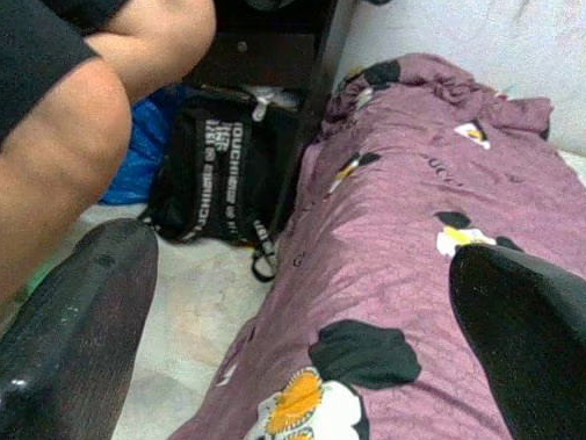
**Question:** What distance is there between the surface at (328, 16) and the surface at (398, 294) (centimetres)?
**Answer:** 65

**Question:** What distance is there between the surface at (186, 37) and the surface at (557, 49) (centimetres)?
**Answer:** 104

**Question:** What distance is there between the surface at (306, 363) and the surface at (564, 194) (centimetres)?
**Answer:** 70

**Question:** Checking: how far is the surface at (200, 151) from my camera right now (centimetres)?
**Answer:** 111

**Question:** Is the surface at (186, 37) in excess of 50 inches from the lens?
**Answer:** no

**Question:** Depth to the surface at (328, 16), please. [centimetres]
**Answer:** 94

